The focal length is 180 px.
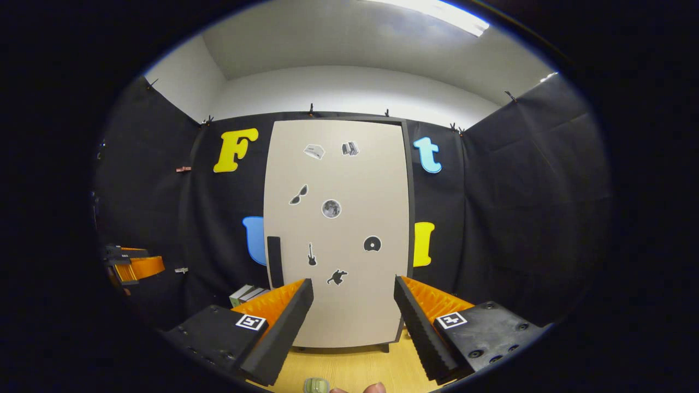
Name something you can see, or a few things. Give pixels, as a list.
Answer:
- black handle [274,261]

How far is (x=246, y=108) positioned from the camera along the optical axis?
103.3 centimetres

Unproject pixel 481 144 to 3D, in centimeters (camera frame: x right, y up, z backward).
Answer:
(87.4, 42.7, -87.2)

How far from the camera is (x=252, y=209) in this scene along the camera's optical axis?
2.844ft

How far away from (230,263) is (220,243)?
15.0 cm

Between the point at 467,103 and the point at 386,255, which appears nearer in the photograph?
the point at 386,255

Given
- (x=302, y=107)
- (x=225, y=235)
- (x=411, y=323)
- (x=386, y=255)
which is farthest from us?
(x=302, y=107)

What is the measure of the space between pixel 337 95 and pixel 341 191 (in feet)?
4.287

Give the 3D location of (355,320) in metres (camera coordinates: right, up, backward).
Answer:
(0.015, -0.380, -0.385)

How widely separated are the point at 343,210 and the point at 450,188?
36.81 inches

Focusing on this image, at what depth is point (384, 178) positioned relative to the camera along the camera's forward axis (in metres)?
0.435

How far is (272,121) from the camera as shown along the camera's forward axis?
94.8 cm

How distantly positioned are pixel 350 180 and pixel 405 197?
146mm

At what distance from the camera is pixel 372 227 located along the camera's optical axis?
1.382 feet

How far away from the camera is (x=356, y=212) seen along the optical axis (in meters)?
0.426

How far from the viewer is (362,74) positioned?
4.495ft

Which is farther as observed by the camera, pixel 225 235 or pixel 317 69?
pixel 317 69

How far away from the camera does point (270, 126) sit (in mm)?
941
